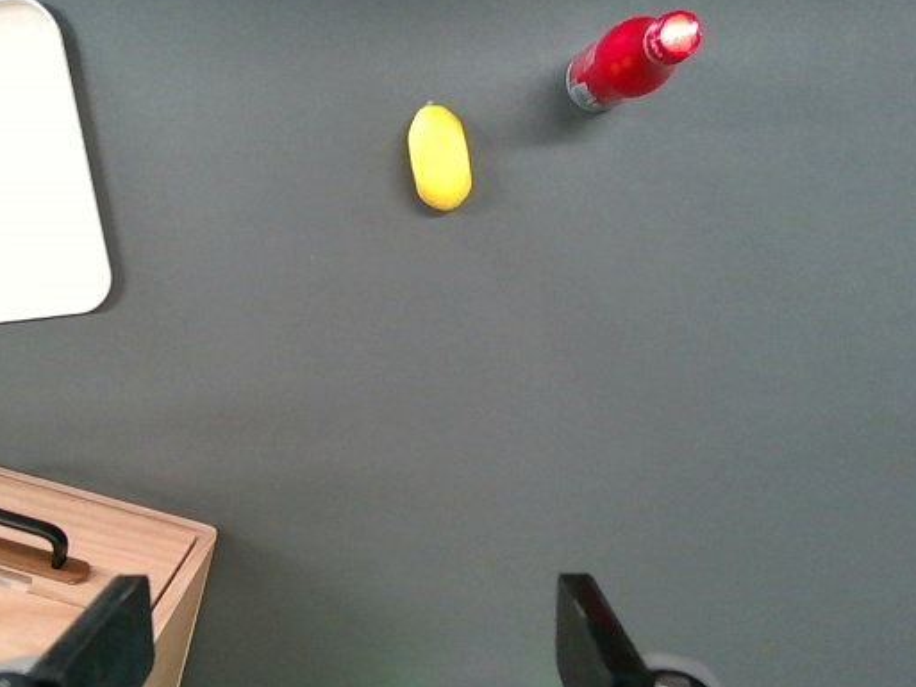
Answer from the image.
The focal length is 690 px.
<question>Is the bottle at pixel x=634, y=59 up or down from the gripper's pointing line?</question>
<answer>up</answer>
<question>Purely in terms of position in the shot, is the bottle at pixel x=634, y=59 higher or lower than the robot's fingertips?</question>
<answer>higher</answer>
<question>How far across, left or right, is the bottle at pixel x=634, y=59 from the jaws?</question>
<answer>right 162 mm</answer>
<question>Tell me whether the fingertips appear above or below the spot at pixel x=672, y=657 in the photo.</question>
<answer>above</answer>
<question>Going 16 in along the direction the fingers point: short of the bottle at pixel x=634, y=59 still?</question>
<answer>no</answer>
